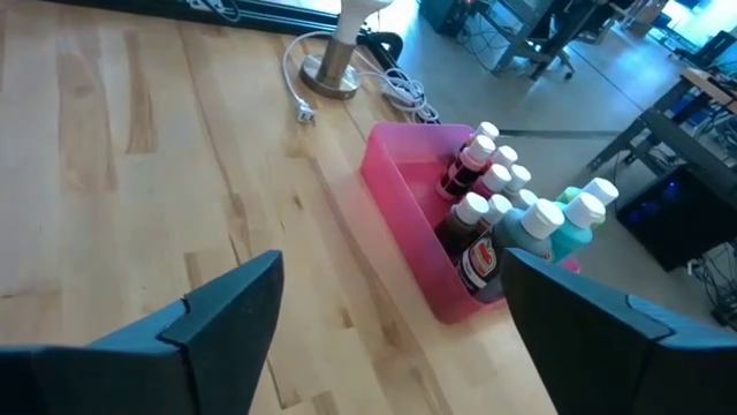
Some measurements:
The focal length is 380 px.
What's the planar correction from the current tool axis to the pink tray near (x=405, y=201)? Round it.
right: 3 centimeters, then down: 9 centimeters
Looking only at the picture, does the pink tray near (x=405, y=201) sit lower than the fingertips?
no
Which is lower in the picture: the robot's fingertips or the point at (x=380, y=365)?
the point at (x=380, y=365)
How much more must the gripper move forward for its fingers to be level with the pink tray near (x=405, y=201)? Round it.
29 centimeters
